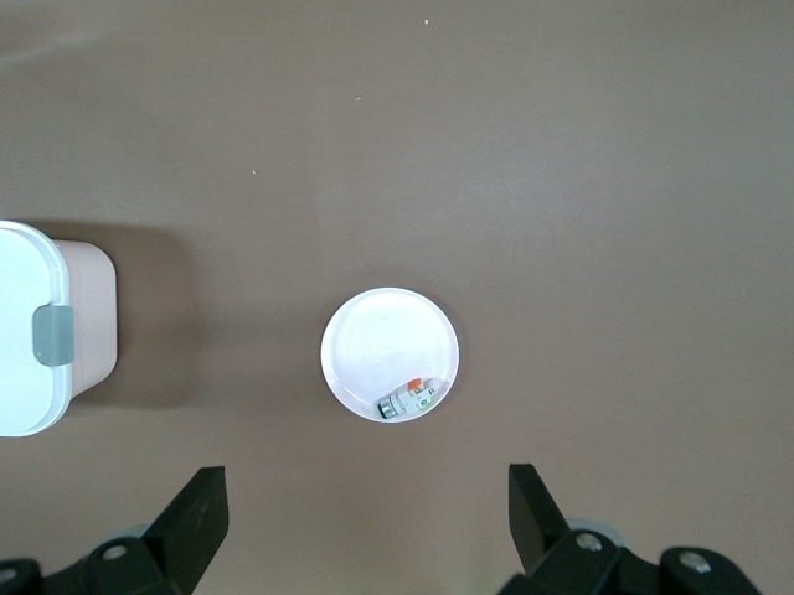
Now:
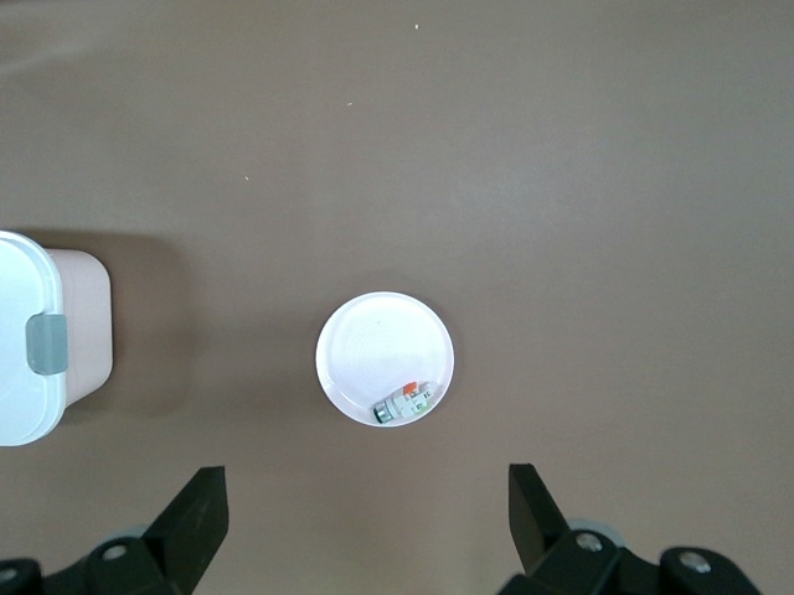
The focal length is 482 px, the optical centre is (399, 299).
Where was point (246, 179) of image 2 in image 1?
[253, 172]
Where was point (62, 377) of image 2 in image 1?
[68, 368]
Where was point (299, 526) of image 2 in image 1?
[302, 520]
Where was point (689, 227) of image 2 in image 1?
[696, 227]
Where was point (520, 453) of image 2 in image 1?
[522, 451]
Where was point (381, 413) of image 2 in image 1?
[385, 409]
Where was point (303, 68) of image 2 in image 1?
[312, 62]
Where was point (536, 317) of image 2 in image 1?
[542, 315]
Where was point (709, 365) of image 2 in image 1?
[713, 365]
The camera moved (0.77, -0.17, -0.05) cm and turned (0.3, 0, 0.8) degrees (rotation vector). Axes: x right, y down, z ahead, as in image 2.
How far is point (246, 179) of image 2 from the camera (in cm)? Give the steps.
Same point in image 1: (253, 172)
Lens distortion: small
With the camera's turn undone = (253, 172) rotated by (-0.3, 0, -0.8) degrees = (251, 177)
Parallax in x = 251 − 246 = 5 px, too small to triangulate
Depth by eye ≈ 63.8 cm
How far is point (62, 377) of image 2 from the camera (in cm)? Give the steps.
Same point in image 1: (68, 368)
Lens distortion: small
With the camera's turn undone = (68, 368) rotated by (-0.3, 0, -0.8) degrees = (69, 375)
Parallax in x = 69 − 62 = 7 px, too small to triangulate
Depth by eye ≈ 52.6 cm
